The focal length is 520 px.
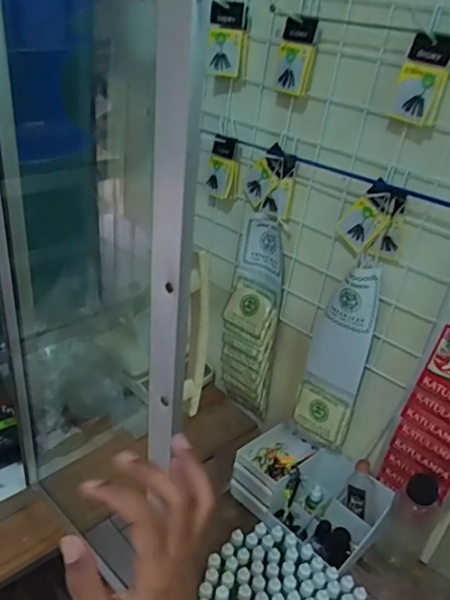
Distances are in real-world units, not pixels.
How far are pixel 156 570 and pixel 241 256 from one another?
2.034 feet

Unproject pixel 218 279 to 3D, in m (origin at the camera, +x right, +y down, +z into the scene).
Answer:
(-0.013, -0.037, 0.967)

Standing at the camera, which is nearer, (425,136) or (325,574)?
(425,136)

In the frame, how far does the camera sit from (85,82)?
830 mm

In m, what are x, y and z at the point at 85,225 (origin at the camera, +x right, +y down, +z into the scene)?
(-0.256, -0.136, 0.954)

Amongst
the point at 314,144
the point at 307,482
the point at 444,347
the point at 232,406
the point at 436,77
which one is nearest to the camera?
the point at 436,77

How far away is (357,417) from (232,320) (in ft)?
0.849

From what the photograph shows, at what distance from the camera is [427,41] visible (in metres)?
0.604

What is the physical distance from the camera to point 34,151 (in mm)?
884

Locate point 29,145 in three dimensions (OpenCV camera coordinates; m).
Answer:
(-0.329, -0.260, 0.879)

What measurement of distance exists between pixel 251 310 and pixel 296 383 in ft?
0.505

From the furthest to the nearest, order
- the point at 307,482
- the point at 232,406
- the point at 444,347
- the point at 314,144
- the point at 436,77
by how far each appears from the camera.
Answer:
the point at 232,406, the point at 307,482, the point at 314,144, the point at 444,347, the point at 436,77

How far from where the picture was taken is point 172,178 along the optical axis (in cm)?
32.0

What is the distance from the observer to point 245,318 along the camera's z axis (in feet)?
2.868

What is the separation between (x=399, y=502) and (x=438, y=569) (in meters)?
0.116

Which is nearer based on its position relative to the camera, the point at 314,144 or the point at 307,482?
the point at 314,144

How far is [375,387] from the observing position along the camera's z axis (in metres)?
0.787

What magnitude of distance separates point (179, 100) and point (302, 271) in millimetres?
549

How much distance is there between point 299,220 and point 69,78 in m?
0.424

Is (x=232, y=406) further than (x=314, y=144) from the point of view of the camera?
Yes

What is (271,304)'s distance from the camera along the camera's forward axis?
846 mm

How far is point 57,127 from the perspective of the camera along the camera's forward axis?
868 millimetres

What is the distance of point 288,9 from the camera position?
0.715 meters
